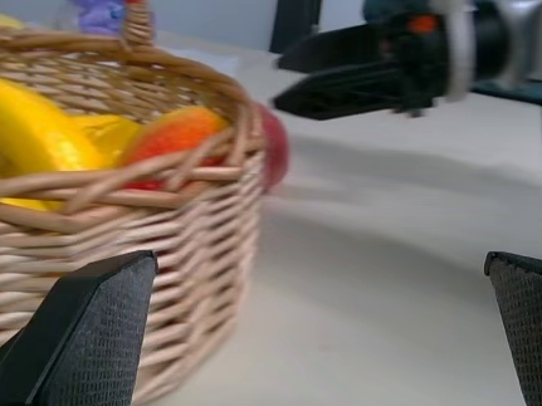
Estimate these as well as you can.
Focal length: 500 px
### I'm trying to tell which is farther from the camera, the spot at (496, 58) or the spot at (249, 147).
The spot at (496, 58)

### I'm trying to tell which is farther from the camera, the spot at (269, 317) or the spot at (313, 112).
The spot at (313, 112)

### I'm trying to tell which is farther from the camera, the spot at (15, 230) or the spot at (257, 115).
The spot at (257, 115)

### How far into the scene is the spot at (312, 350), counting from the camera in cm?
22.8 centimetres

